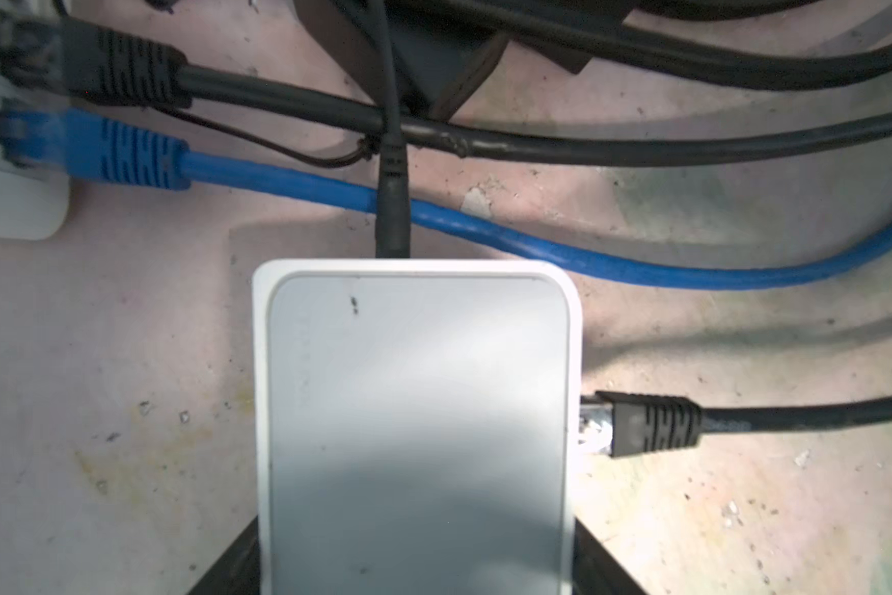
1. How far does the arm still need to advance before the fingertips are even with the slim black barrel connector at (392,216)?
19 millimetres
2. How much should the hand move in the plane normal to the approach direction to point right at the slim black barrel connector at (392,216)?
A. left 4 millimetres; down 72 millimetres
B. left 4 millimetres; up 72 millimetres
B. left 4 millimetres; up 72 millimetres
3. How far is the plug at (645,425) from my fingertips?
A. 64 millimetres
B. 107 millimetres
A. 64 millimetres
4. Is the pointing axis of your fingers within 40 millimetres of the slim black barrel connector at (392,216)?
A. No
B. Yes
A. No
